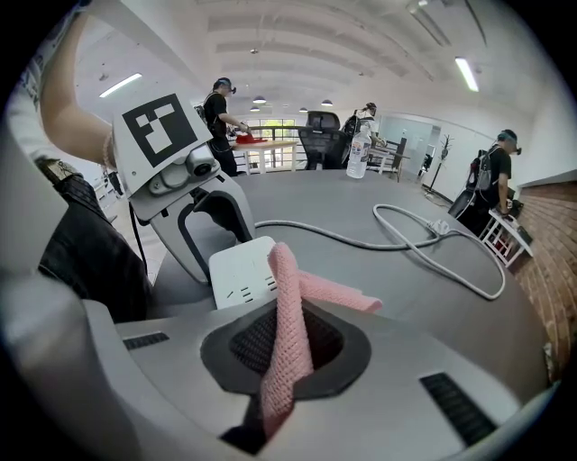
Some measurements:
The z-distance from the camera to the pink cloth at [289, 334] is 0.066 metres.
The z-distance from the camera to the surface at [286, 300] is 0.084 metres.
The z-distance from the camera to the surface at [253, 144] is 1.409 metres.
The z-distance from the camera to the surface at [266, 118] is 3.870 metres.
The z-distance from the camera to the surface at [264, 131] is 2.587 metres.
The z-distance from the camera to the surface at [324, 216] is 0.274 metres.
